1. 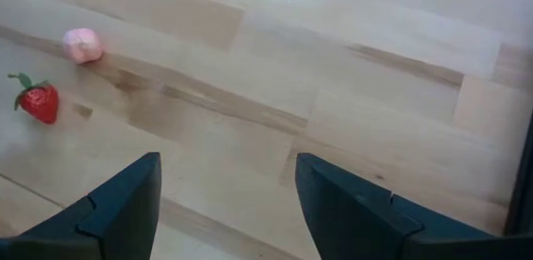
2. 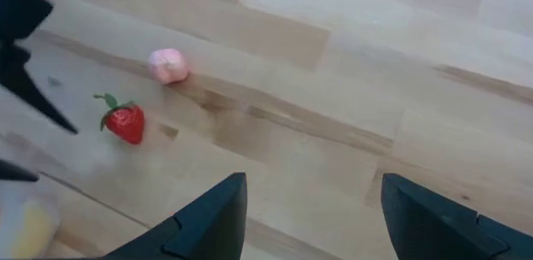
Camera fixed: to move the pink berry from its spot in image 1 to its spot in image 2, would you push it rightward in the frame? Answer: yes
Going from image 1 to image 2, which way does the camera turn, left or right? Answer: left
